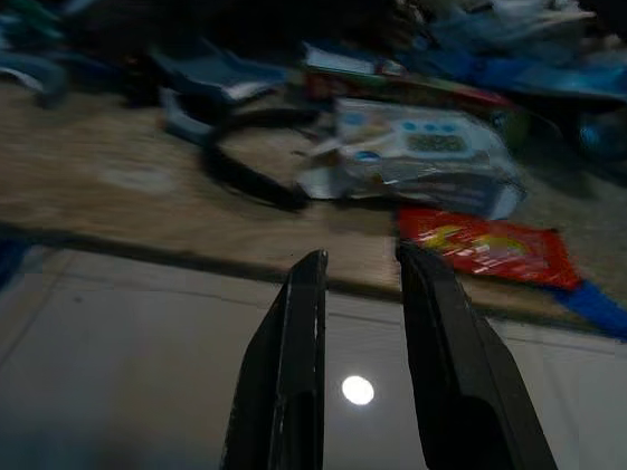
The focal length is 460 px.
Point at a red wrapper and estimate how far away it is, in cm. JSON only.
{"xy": [501, 249], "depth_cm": 18.9}
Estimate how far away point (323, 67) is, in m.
0.26
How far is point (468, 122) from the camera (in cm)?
24.8
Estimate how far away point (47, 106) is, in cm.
23.8
